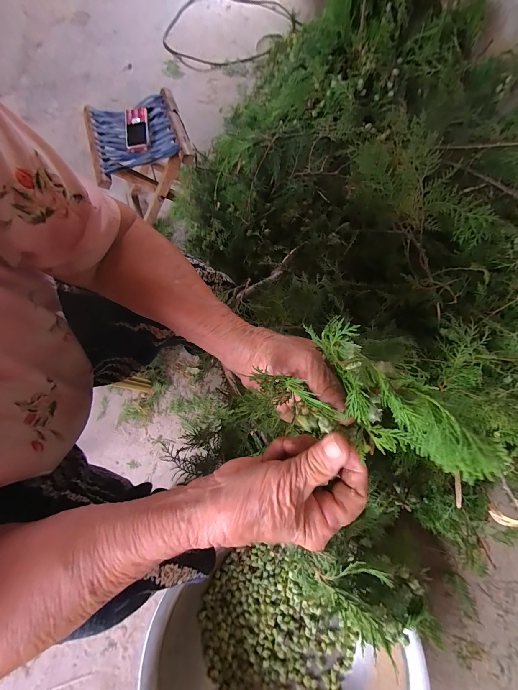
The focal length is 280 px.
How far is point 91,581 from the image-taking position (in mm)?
193

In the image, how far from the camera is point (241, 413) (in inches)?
10.63

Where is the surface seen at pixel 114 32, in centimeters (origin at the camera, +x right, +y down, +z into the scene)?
(-56.0, -120.8, 108.8)

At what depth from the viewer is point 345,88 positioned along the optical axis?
633mm

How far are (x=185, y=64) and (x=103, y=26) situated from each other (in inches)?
15.07

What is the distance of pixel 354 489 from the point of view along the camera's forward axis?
0.20 meters

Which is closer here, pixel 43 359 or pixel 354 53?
pixel 43 359

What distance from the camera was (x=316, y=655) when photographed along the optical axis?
56.0 cm

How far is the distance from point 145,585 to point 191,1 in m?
1.85

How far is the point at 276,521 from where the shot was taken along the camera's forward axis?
0.607 ft

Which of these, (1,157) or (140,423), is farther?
(140,423)

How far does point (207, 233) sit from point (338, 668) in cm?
103.3

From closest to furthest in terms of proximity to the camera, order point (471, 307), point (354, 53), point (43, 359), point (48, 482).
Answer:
point (43, 359)
point (48, 482)
point (471, 307)
point (354, 53)

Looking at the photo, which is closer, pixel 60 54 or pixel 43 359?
pixel 43 359

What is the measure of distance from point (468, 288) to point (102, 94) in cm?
137.2

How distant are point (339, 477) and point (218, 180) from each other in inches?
30.08

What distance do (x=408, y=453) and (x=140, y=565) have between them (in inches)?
16.97

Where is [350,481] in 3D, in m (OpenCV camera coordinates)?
(0.069, 0.102, 0.210)

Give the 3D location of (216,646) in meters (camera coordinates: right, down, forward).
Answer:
(-0.085, 0.609, 0.569)

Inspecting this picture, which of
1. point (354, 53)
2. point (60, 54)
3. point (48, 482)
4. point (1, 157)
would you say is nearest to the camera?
point (1, 157)

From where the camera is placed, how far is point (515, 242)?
542 millimetres

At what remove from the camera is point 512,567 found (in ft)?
1.98

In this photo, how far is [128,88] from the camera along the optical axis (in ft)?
3.56
